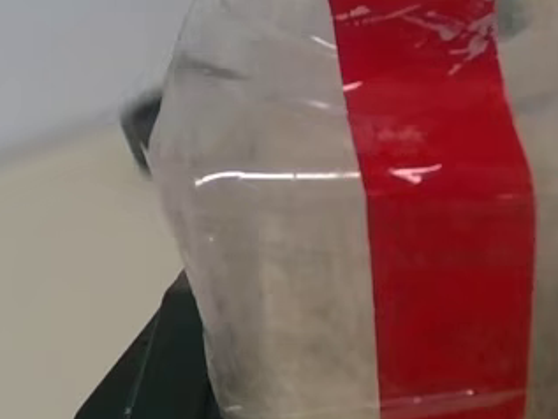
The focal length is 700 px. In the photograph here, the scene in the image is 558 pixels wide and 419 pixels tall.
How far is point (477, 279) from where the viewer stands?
0.184 feet

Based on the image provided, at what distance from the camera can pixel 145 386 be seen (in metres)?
0.065

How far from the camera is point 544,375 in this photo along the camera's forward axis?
0.060 metres

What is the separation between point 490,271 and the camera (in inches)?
2.20

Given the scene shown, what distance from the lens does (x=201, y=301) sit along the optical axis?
6.4 cm

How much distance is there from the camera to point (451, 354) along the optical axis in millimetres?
58

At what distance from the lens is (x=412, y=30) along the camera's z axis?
0.062m

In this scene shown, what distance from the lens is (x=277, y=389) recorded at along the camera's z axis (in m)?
0.063

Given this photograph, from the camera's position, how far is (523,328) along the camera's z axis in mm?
58
